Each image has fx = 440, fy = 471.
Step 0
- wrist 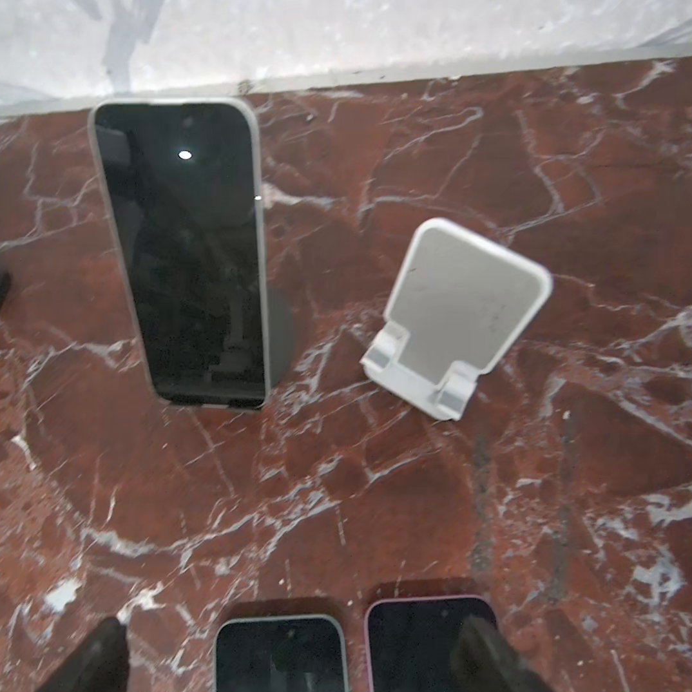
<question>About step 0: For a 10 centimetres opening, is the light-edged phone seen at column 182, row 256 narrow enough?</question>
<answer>yes</answer>
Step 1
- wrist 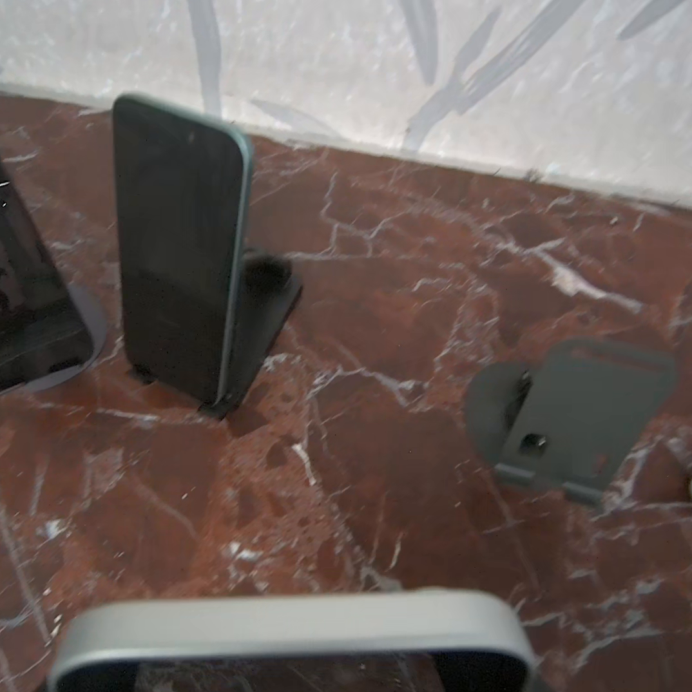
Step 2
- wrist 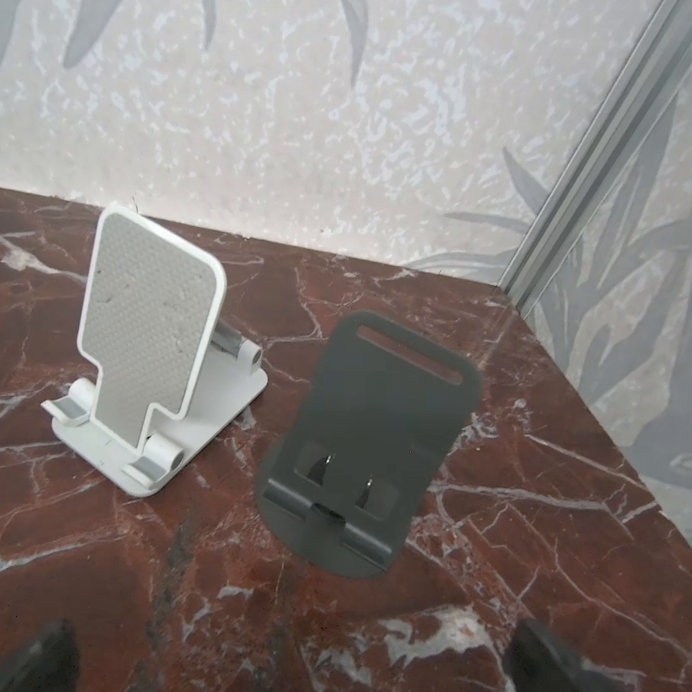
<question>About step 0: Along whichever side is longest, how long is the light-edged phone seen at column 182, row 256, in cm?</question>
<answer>14.4</answer>
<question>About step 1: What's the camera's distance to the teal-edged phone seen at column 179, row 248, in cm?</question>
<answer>22.0</answer>
